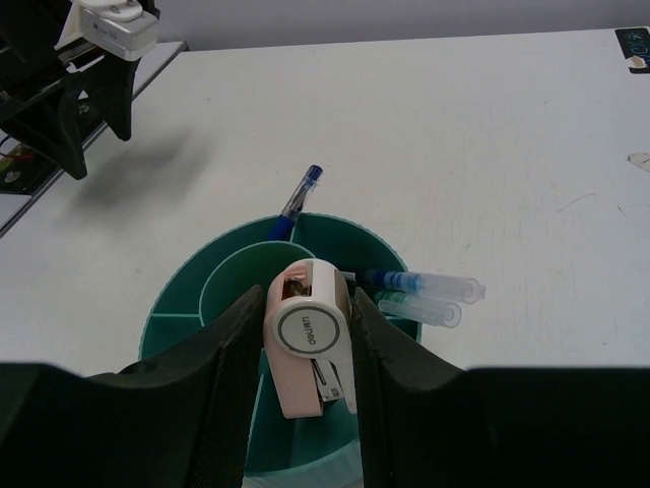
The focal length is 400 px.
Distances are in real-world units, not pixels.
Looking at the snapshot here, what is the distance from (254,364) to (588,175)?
369mm

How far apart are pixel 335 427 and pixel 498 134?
338 mm

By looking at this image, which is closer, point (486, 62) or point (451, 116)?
point (451, 116)

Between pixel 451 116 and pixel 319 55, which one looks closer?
pixel 451 116

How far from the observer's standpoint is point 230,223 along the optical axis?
0.40 meters

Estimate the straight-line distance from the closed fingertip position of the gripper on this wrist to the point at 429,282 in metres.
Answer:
0.06

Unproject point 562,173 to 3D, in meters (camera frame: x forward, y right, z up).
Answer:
(0.366, 0.220, 0.071)

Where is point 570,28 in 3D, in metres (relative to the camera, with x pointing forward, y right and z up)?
(0.553, 0.344, 0.311)

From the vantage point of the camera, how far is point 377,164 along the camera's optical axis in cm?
41.8

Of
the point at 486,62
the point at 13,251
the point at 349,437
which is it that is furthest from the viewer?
the point at 486,62

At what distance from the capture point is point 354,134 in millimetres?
458

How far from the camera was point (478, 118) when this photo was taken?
0.44 metres

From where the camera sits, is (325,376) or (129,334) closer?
(325,376)

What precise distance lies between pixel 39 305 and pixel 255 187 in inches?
9.25

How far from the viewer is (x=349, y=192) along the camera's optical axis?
0.40 m

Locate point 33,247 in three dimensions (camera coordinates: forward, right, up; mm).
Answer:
(425, -316, 3)

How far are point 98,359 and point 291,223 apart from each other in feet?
0.69

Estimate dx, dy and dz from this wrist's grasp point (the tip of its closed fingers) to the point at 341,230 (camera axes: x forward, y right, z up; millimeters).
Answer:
(94, 16, 29)

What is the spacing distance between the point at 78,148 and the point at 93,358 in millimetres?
199

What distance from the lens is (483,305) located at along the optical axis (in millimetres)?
296

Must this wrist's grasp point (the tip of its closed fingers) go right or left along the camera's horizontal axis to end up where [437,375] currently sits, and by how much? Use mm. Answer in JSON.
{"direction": "right", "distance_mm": 27}

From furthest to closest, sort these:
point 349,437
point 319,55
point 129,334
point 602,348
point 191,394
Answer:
point 319,55, point 129,334, point 602,348, point 349,437, point 191,394

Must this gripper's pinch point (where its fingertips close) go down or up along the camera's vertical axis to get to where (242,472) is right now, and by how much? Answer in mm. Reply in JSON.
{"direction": "down", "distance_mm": 44}

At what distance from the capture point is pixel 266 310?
137 millimetres

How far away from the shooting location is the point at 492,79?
482 millimetres

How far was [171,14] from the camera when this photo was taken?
27.09 inches

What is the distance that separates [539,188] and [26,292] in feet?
1.63
